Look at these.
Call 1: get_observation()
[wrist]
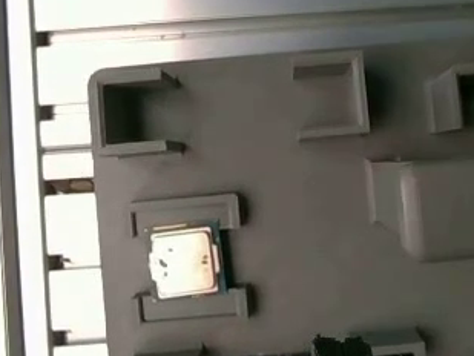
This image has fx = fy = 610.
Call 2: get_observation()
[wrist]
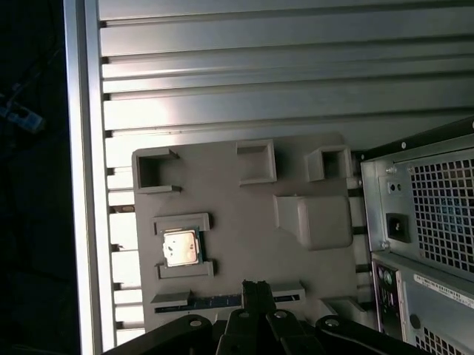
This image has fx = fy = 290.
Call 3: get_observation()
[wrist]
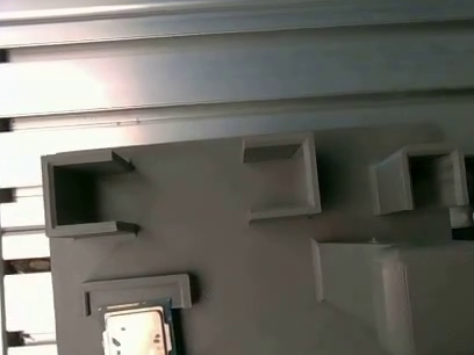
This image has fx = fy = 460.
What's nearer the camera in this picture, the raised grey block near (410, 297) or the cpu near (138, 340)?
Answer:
the raised grey block
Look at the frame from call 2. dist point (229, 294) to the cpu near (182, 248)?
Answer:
6.8 cm
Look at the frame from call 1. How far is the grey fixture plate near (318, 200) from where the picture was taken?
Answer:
31.4 cm
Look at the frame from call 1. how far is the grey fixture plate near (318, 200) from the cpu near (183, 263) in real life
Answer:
7.5 cm
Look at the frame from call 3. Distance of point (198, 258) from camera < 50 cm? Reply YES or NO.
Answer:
YES
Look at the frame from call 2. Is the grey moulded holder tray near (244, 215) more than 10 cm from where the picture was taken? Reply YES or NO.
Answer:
YES
